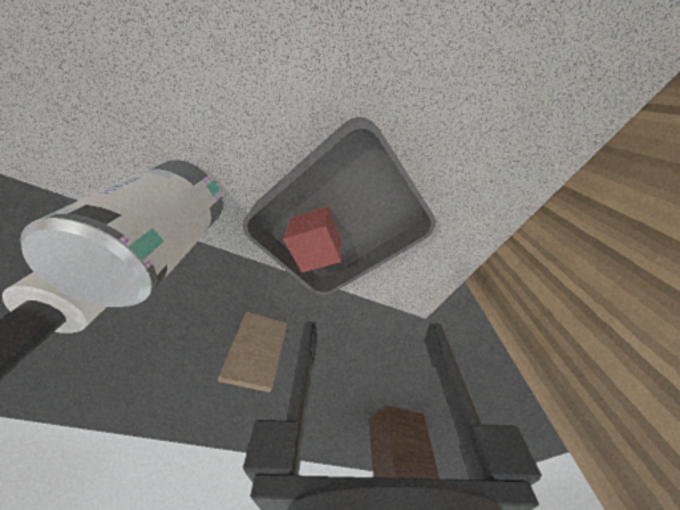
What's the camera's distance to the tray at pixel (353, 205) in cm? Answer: 24.3 cm.
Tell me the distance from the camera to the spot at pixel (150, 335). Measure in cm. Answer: 176.8 cm.
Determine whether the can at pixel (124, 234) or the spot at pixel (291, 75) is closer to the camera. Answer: The can at pixel (124, 234).
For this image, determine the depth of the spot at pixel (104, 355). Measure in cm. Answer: 192.5 cm.
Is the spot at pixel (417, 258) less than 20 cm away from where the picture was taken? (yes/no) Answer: No.
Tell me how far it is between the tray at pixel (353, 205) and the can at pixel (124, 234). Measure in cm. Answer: 17.6 cm.
